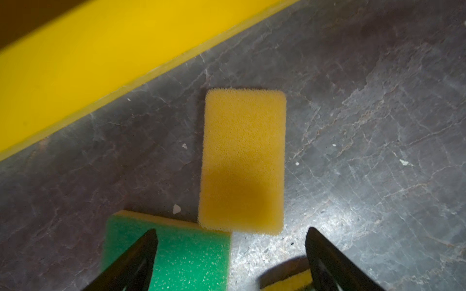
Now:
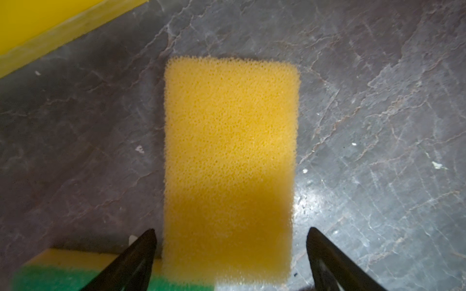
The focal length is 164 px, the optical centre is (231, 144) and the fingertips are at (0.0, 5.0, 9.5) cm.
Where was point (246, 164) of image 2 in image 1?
[252, 152]
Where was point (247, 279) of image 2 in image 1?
[253, 229]
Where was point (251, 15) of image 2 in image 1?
[258, 61]
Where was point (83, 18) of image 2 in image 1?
[159, 68]
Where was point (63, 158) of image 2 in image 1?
[137, 150]
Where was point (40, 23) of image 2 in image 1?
[136, 72]
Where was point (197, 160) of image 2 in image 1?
[222, 149]
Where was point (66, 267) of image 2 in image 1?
[136, 218]
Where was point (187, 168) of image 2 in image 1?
[216, 154]
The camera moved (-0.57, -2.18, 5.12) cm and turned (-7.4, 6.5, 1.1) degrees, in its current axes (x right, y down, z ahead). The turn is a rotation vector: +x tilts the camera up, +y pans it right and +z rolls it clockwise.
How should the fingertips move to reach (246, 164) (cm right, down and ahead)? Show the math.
Same point in image 1: (252, 152)
Lens distortion: small
Corrected for the turn = (252, 152) rotated by (7.4, -6.5, -1.1) degrees = (233, 131)
Disparity in y = 131 - 164 = -33 px
Pixels from centre = 131 - 144 = -13 px
Depth = (focal length * move down - pixels from centre * move ahead) / disparity = (164 * (-2.18) - (-13) * 5.12) / (-33) = (-357.52 - (-66.56)) / (-33) = -290.96 / (-33) = 8.8 cm
Right of the camera = (x - centre x) * depth / focal length = (246 - 231) * 8.8 / 164 = 0.8 cm
Down from the camera = (y - centre y) * depth / focal length = (164 - 144) * 8.8 / 164 = 1.1 cm
Offset = (right, down, depth) - fingertips = (0.8, 1.1, 8.8) - (0.0, 5.0, 9.5) = (0.8, -3.9, -0.7) cm
Between the fingers? no
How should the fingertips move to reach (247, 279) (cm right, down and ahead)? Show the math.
Same point in image 1: (253, 229)
Lens distortion: small
Corrected for the turn = (253, 229) rotated by (7.4, -6.5, -1.1) degrees = (235, 203)
Disparity in y = 203 - 279 = -76 px
Pixels from centre = 203 - 144 = 59 px
Depth = (focal length * move down - pixels from centre * move ahead) / disparity = (164 * (-2.18) - 59 * 5.12) / (-76) = (-357.52 - 302.08) / (-76) = -659.6 / (-76) = 8.7 cm
Right of the camera ≈ 0.8 cm
Down from the camera ≈ 6.7 cm
Offset = (right, down, depth) - fingertips = (0.8, 6.7, 8.7) - (0.0, 5.0, 9.5) = (0.8, 1.7, -0.8) cm
Between the fingers? maybe
